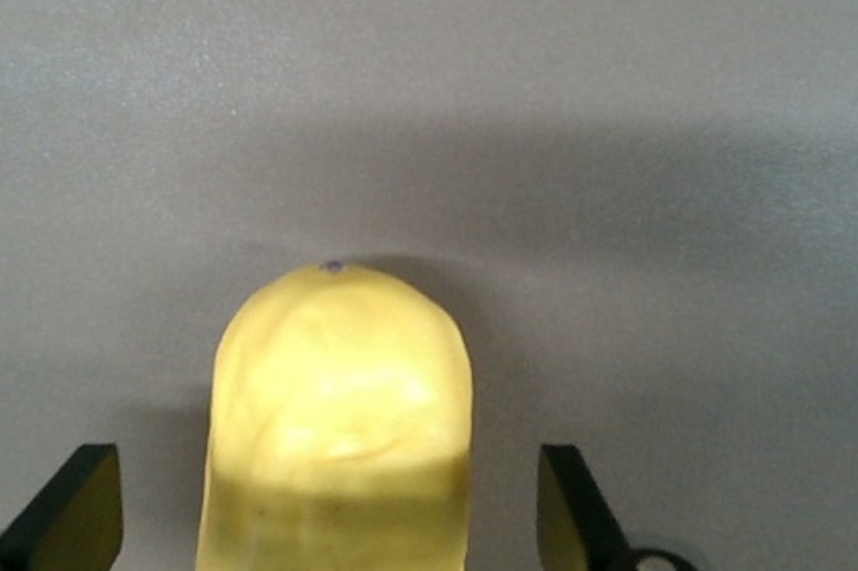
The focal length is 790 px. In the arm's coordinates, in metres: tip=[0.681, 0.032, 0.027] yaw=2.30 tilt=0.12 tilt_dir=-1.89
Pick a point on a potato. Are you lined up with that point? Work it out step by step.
Potato: pixel (336, 460)
Spot straight below the gripper: (328, 503)
Offset right in the image: about 0.006 m
Offset up in the image: about 0.019 m
Image right, in the arm's axes = (cos(yaw), sin(yaw)) = (cos(2.30), sin(2.30)) = (-0.666, 0.746)
Image up, in the arm's axes = (-sin(yaw), cos(yaw)) = (-0.746, -0.666)
Move = offset right * image right + offset up * image up = 0.006 * (-0.666, 0.746) + 0.019 * (-0.746, -0.666) = (-0.018, -0.008) m
Target = tip + move = (0.681, 0.032) + (-0.018, -0.008) = (0.663, 0.024) m
Distance to move = sqrt((-0.018)^2 + (-0.008)^2) = 0.01970 m
Lined up (within 0.02 m)? 0.01970 < 0.02, so yes
